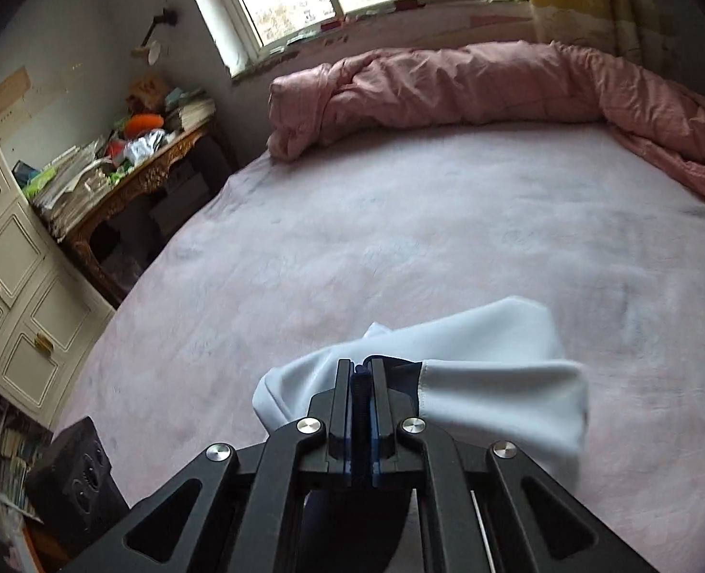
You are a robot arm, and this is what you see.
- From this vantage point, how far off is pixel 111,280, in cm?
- 87.1 cm
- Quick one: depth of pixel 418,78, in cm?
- 59.2 cm
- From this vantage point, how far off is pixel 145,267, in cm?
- 121.9 cm
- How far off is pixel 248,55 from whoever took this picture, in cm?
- 103.6 cm
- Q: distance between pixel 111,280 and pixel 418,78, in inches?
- 49.0 in
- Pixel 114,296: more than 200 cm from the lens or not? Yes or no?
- no
